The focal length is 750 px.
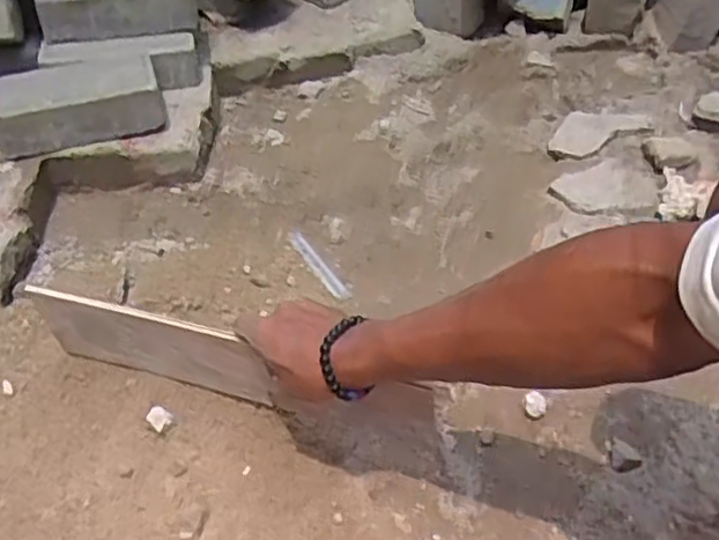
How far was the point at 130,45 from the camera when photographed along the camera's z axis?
38.49 inches

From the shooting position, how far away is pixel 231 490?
0.651m

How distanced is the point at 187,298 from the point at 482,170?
0.408m

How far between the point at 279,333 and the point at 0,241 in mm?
424

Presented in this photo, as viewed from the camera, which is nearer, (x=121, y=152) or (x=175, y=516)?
(x=175, y=516)

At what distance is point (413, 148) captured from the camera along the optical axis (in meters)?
0.999

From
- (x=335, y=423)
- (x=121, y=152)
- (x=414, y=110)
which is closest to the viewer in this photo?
(x=335, y=423)

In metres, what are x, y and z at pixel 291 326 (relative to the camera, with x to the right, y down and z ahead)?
(-0.052, 0.044, 0.582)

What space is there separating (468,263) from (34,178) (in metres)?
0.528

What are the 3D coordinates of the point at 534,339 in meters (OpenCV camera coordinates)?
(0.099, 0.039, 0.428)

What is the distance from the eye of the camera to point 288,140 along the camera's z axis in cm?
103.7

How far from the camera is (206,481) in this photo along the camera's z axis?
657 mm

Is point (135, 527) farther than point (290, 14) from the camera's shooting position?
No

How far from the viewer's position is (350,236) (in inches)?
35.23

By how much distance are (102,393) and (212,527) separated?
0.182 meters

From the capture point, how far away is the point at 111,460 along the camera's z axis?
2.220 ft

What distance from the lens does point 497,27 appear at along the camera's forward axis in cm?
113.8

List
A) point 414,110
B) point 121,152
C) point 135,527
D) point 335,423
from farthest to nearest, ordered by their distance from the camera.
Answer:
1. point 414,110
2. point 121,152
3. point 335,423
4. point 135,527

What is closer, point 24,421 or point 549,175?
point 24,421

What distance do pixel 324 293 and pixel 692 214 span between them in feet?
1.411

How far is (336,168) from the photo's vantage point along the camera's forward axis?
0.987 metres

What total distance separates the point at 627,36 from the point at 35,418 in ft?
3.062

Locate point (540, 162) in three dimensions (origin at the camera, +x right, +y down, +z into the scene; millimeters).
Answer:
(232, -138, 966)
